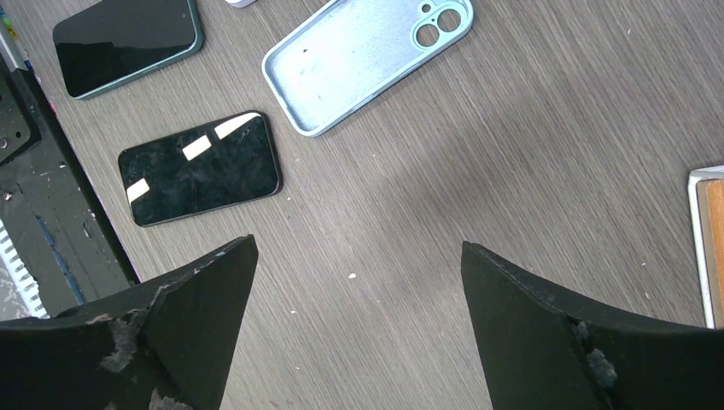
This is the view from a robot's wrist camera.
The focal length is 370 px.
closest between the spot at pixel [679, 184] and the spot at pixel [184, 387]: spot at pixel [184, 387]
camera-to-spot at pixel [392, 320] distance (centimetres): 29
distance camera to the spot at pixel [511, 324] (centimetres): 10
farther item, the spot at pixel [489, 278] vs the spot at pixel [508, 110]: spot at pixel [508, 110]
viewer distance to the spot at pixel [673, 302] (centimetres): 25
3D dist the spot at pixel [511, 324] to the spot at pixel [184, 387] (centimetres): 9
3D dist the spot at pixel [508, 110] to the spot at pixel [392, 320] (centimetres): 18
